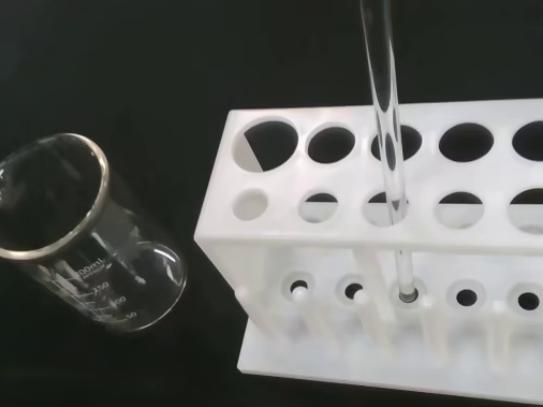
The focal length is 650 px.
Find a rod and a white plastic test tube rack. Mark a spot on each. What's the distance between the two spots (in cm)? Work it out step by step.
Rod: at (383, 91), depth ~ 20.6 cm
White plastic test tube rack: at (524, 314), depth ~ 31.2 cm
Offset across the image ~ 11.3 cm
Depth offset = 31.2 - 20.6 = 10.6 cm
Total distance = sqrt(offset across the image**2 + depth offset**2) = sqrt(11.3**2 + 10.6**2) = 15.5 cm
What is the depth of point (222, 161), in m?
0.296
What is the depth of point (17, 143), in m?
0.468
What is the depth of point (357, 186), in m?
0.270
